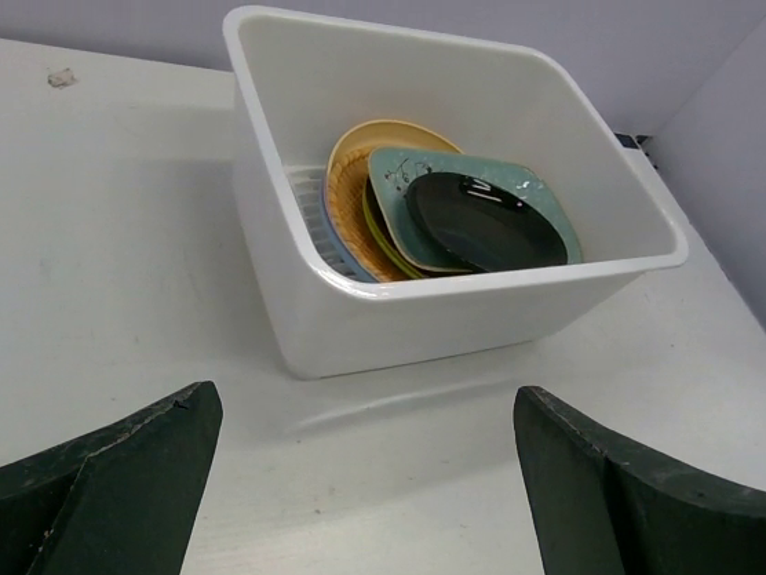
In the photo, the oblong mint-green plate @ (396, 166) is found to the right of the gripper.
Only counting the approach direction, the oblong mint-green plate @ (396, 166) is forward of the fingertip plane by 33.5cm.
